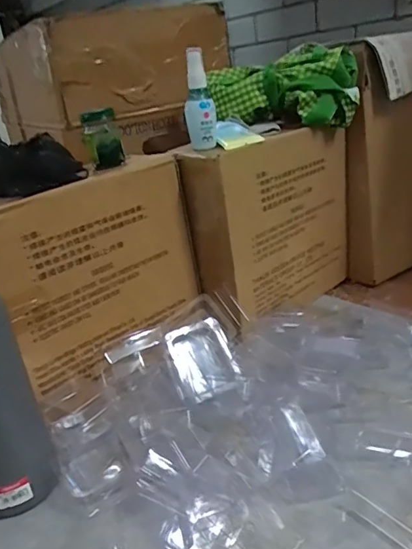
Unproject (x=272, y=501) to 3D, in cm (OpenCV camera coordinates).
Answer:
(6.1, 20.7, 44.7)

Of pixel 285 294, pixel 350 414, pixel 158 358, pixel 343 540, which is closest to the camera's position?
pixel 343 540

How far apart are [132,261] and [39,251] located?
127 millimetres

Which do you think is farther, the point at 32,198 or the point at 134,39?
the point at 134,39

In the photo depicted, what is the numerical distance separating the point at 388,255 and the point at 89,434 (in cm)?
57.3

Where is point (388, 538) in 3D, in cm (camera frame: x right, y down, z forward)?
(14.9, 21.6, 39.9)

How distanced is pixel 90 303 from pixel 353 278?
1.551 ft

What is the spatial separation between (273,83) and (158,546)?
1.993ft

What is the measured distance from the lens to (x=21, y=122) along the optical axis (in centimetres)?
102.3

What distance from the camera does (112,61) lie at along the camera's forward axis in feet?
2.575

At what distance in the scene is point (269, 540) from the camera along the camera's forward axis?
1.368ft

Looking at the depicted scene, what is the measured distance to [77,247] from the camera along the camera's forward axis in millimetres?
565

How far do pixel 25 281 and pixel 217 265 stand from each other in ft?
0.873

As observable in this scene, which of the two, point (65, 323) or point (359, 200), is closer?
point (65, 323)

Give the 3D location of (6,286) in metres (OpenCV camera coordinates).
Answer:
(-0.205, 0.012, 0.510)

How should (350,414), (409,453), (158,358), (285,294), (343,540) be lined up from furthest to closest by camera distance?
(285,294) > (158,358) > (350,414) > (409,453) > (343,540)

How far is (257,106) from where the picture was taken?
0.735m

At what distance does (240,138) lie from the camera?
2.213 feet

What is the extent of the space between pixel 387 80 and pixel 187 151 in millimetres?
314

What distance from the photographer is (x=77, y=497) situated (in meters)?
0.487

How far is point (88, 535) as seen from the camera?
1.468 ft

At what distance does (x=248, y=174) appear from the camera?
2.114ft
